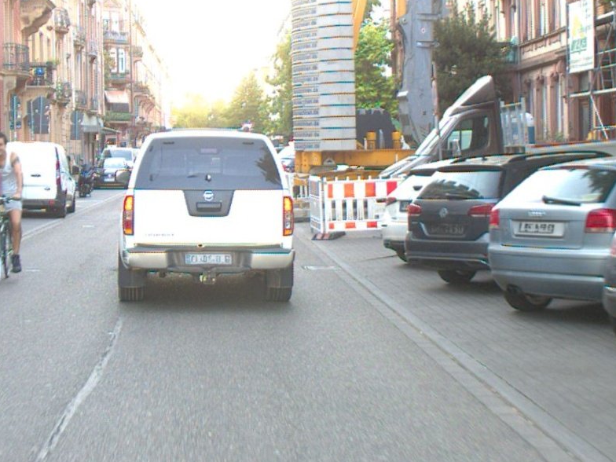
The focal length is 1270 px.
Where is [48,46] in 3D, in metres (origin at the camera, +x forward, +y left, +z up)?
(62.31, 12.97, 8.73)

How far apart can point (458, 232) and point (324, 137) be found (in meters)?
18.2

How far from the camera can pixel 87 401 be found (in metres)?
7.80

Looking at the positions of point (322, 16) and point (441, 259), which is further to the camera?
point (322, 16)

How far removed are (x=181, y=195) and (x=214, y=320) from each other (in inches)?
54.0

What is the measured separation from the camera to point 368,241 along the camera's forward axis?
22110 millimetres

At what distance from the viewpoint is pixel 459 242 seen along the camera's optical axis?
14136 mm

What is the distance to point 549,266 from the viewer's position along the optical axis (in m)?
11.4

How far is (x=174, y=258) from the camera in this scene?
487 inches

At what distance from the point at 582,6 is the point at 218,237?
27549 millimetres

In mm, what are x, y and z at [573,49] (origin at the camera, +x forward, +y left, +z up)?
(39193, -8114, 5294)

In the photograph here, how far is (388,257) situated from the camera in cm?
1907

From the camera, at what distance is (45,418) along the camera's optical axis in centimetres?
735

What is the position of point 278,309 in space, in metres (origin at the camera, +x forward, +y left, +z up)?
(12.70, 0.30, -0.75)

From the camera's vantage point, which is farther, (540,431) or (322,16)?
(322,16)

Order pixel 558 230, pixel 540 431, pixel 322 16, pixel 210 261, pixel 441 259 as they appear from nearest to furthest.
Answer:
pixel 540 431
pixel 558 230
pixel 210 261
pixel 441 259
pixel 322 16

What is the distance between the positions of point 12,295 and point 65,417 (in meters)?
6.81

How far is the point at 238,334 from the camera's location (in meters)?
10.9

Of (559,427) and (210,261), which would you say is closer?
(559,427)

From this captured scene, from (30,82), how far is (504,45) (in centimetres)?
1942

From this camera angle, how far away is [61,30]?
6456 cm

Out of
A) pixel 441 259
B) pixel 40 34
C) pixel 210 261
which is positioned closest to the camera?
pixel 210 261

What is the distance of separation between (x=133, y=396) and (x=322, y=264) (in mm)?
10590
